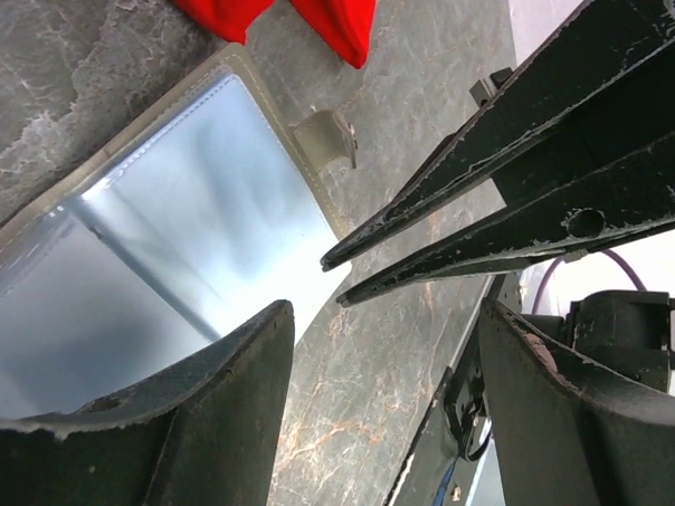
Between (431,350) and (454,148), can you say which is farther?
(431,350)

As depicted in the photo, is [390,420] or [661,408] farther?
[390,420]

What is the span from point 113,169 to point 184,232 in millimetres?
27

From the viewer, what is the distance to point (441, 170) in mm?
138

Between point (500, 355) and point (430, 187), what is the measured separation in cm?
5.3

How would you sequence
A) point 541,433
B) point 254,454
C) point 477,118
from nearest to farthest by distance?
point 541,433 < point 254,454 < point 477,118

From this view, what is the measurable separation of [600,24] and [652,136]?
0.105 ft

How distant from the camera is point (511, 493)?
107 millimetres

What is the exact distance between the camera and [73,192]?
13.9 centimetres

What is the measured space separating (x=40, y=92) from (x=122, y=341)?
2.80 inches

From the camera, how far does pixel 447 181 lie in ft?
0.45

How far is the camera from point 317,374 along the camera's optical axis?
229 mm

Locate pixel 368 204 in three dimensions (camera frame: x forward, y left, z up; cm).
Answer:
(26.5, -1.7, 2.6)

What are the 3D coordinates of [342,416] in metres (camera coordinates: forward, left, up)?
(0.247, -0.003, -0.083)

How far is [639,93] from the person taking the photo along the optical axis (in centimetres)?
11.5

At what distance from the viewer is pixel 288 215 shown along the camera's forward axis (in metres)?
0.19

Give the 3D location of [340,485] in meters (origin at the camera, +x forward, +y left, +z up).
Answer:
(0.245, -0.002, -0.117)

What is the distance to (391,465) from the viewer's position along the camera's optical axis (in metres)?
0.29

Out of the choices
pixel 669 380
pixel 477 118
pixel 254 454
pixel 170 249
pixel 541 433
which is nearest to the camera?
pixel 541 433

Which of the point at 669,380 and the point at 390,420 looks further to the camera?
the point at 669,380

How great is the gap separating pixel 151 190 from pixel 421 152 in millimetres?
211

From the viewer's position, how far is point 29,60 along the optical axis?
0.428 feet

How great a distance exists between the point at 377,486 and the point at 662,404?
24.0 centimetres
